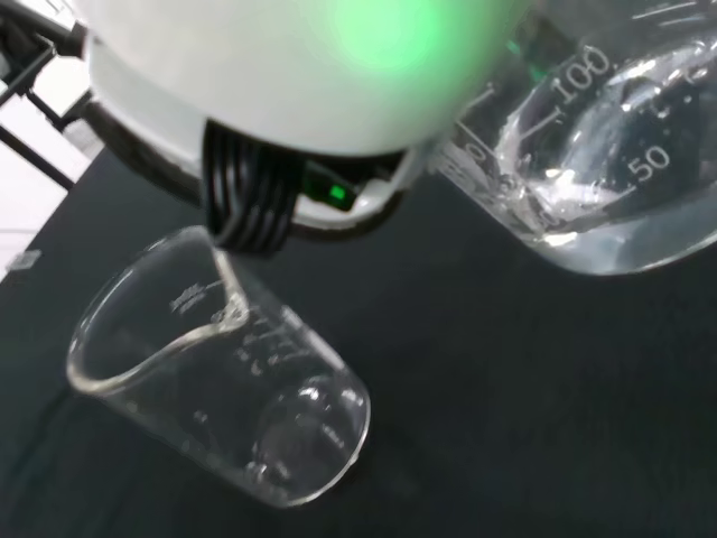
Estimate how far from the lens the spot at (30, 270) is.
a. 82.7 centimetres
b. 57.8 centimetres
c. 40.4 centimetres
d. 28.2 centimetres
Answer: b
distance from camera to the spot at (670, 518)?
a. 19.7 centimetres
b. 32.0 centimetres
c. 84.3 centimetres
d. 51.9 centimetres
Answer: a
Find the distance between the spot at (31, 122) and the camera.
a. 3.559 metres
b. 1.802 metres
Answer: b
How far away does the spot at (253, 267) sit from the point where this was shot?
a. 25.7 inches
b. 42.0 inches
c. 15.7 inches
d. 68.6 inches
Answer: c
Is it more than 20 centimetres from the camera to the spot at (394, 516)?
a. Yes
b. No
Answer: a
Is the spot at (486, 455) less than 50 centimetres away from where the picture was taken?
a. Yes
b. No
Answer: a
